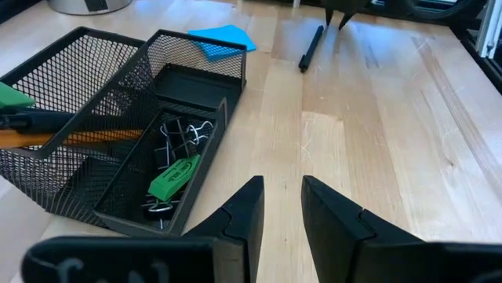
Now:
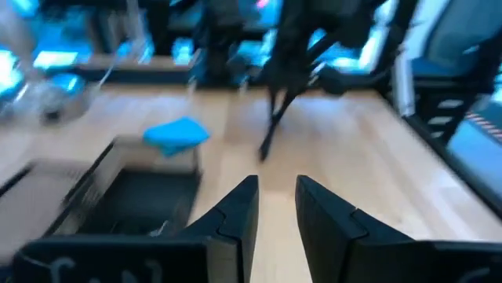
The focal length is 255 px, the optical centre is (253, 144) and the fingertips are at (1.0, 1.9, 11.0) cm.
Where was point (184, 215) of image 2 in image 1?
[225, 118]
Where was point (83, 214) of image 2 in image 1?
[126, 94]
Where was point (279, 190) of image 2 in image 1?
[326, 113]
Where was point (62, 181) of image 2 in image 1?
[112, 52]
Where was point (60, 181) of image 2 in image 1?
[110, 52]
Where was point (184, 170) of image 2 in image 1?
[229, 74]
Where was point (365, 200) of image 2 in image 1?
[416, 136]
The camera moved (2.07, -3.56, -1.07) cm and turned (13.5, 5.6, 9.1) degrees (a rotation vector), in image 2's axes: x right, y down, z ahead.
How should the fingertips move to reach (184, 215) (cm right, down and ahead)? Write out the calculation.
Same point in image 1: (225, 118)
Lens distortion: small
Corrected for the turn = (225, 118) rotated by (-13.5, -5.6, -9.1) degrees = (200, 185)
Disparity in y = 185 - 215 = -30 px
Pixels from centre = 185 - 144 = 41 px
Depth = (focal length * move down - pixels from centre * move ahead) / disparity = (255 * (-3.56) - 41 * (-1.07)) / (-30) = (-907.8 - (-43.87)) / (-30) = -863.93 / (-30) = 28.8 cm
Right of the camera = (x - centre x) * depth / focal length = (184 - 253) * 28.8 / 255 = -7.8 cm
Down from the camera = (y - centre y) * depth / focal length = (215 - 144) * 28.8 / 255 = 8.0 cm
From the fingertips = (right, down, depth) - fingertips = (-7.8, 8.0, 28.8) - (1.0, 1.9, 11.0) = (-8.8, 6.1, 17.8) cm
Between the fingers? no
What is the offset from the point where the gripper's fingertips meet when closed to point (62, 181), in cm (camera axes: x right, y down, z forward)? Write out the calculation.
Same point in image 1: (112, 52)
Lens distortion: small
Corrected for the turn = (112, 52) rotated by (-13.5, -5.6, -9.1) degrees = (77, 137)
Disparity in y = 137 - 181 = -44 px
Pixels from centre = 137 - 144 = -7 px
Depth = (focal length * move down - pixels from centre * move ahead) / disparity = (255 * (-3.56) - (-7) * (-1.07)) / (-44) = (-907.8 - 7.49) / (-44) = -915.29 / (-44) = 20.8 cm
Right of the camera ~ -15.8 cm
Down from the camera ~ 3.0 cm
From the fingertips = (right, down, depth) - fingertips = (-15.8, 3.0, 20.8) - (1.0, 1.9, 11.0) = (-16.8, 1.1, 9.8) cm
Between the fingers? no
